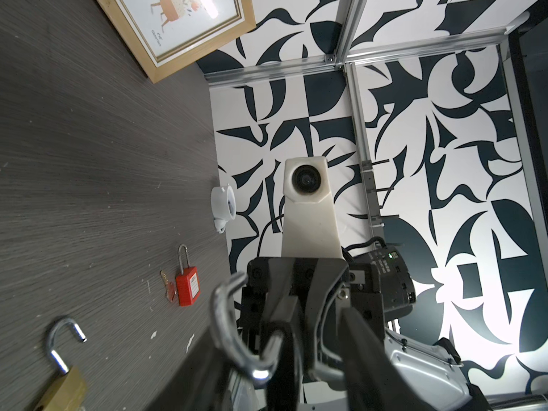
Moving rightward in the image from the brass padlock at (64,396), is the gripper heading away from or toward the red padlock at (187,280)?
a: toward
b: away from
a
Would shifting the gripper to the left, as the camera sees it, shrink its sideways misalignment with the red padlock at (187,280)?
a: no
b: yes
b
